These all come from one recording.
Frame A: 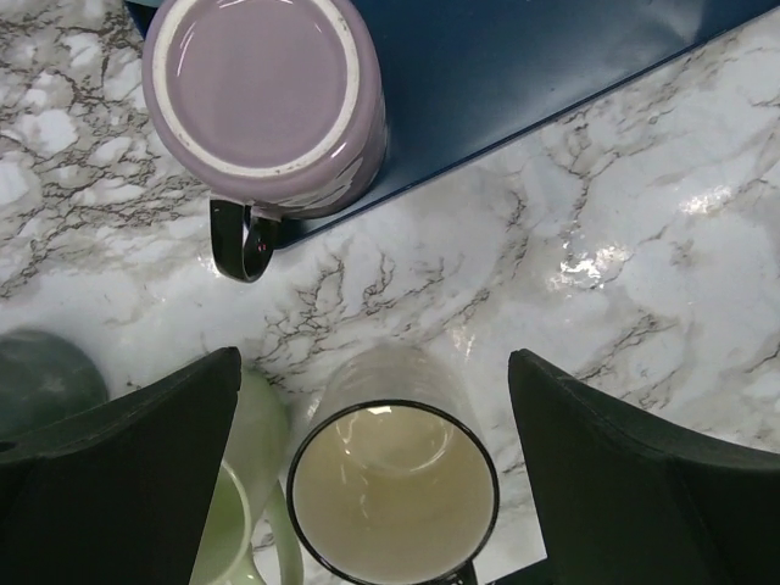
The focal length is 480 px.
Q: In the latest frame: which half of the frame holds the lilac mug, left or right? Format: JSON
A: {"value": "left"}
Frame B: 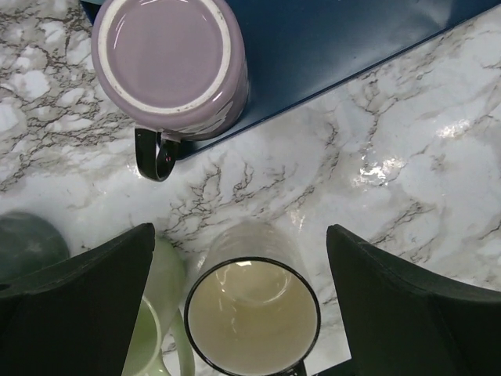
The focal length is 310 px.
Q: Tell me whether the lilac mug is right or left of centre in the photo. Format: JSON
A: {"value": "left"}
